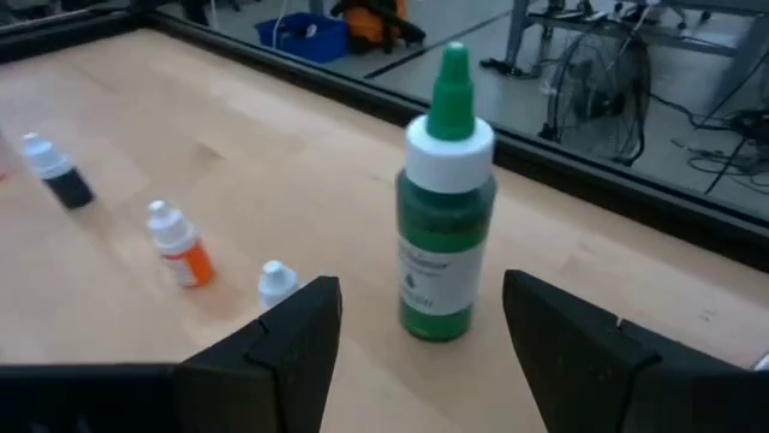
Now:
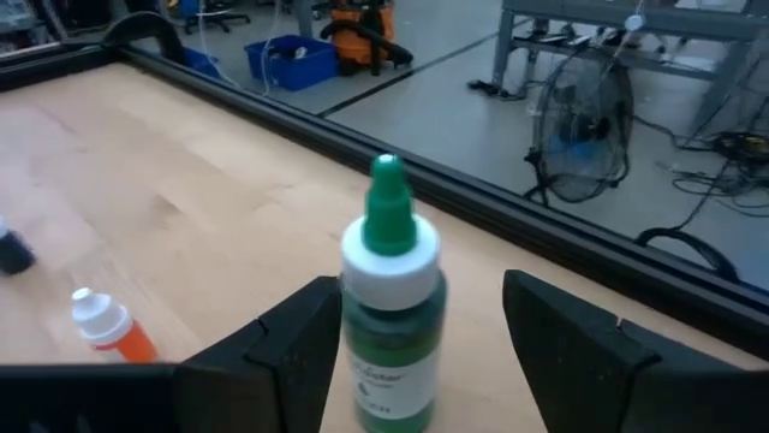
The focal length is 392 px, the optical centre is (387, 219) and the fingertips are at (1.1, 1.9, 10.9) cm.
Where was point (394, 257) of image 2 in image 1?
[453, 142]
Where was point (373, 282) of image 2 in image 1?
[432, 163]
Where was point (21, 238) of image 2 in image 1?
[82, 174]
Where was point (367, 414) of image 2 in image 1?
[411, 311]
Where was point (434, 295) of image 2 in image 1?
[485, 187]
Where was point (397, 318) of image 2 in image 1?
[448, 203]
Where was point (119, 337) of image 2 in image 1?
[186, 249]
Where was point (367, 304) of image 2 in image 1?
[422, 187]
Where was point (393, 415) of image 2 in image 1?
[434, 311]
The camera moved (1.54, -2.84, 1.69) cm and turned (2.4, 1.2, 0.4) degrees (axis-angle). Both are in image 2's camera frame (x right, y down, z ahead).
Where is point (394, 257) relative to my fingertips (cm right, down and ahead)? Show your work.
Match in image 1: (453, 142)
Lens distortion: small
Without the rotation = (453, 142) rotated by (-2.4, -1.2, -0.4) degrees = (444, 159)
Disparity in y = 159 − 257 = -98 px
Pixels from centre = 159 − 219 = -60 px
Depth = (focal length × move down − pixels from centre × move ahead) ÷ disparity = (392 × (-2.84) − (-60) × 1.69) ÷ (-98) = (-1113.28 − (-101.4)) ÷ (-98) = -1011.88 ÷ (-98) = 10.3 cm
Right of the camera = (x − centre x) × depth ÷ focal length = (394 − 387) × 10.3 ÷ 392 = 0.2 cm
Down from the camera = (y − centre y) × depth ÷ focal length = (257 − 219) × 10.3 ÷ 392 = 1.0 cm
From the fingertips = (right, down, depth) − fingertips = (0.2, 1.0, 10.3) − (1.1, 1.9, 10.9) = (-0.9, -0.9, -0.6) cm
Would closing now pinch that exact spot? yes
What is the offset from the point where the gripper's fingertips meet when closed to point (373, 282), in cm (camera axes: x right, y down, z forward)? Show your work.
Match in image 1: (432, 163)
Lens distortion: small
Without the rotation = (432, 163) rotated by (-2.4, -1.2, -0.4) degrees = (423, 179)
Disparity in y = 179 − 282 = -103 px
Pixels from centre = 179 − 219 = -40 px
Depth = (focal length × move down − pixels from centre × move ahead) ÷ disparity = (392 × (-2.84) − (-40) × 1.69) ÷ (-103) = (-1113.28 − (-67.6)) ÷ (-103) = -1045.68 ÷ (-103) = 10.2 cm
Right of the camera = (x − centre x) × depth ÷ focal length = (373 − 387) × 10.2 ÷ 392 = -0.4 cm
Down from the camera = (y − centre y) × depth ÷ focal length = (282 − 219) × 10.2 ÷ 392 = 1.6 cm
From the fingertips = (right, down, depth) − fingertips = (-0.4, 1.6, 10.2) − (1.1, 1.9, 10.9) = (-1.5, -0.3, -0.7) cm
Would closing now pinch that exact spot? yes
